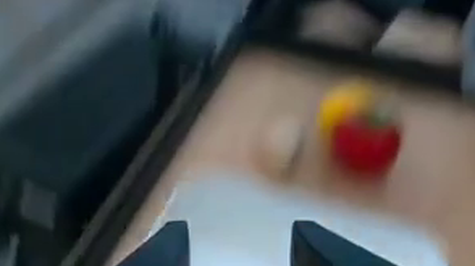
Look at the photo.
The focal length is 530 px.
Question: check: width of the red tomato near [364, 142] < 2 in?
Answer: no

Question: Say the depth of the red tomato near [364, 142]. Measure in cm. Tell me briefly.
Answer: The distance between the lens and the red tomato near [364, 142] is 49.3 cm.

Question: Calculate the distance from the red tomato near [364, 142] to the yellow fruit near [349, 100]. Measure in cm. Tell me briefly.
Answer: From the red tomato near [364, 142] to the yellow fruit near [349, 100] it is 5.2 cm.

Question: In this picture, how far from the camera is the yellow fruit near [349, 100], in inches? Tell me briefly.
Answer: In camera coordinates, the yellow fruit near [349, 100] has a depth of 20.6 in.

